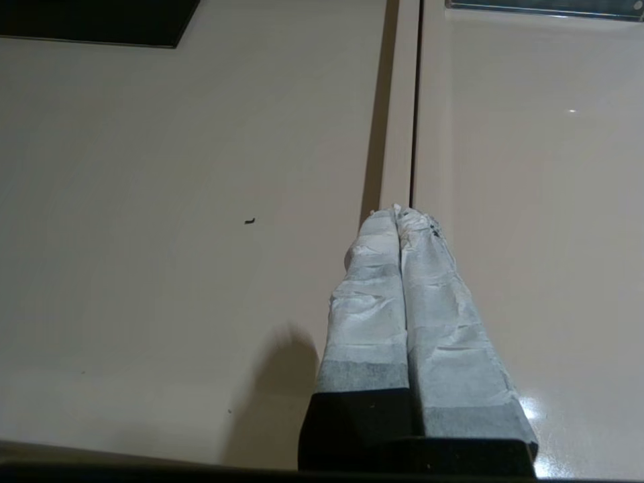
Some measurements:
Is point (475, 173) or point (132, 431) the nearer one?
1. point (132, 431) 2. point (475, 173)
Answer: 1. point (132, 431)
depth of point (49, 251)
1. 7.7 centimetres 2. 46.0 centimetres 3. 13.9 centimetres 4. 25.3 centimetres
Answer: 4. 25.3 centimetres
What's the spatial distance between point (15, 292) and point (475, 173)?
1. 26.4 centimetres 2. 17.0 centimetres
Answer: 1. 26.4 centimetres
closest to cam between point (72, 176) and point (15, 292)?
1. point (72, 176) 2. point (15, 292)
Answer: 2. point (15, 292)
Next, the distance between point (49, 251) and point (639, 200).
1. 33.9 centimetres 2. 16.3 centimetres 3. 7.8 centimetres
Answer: 1. 33.9 centimetres
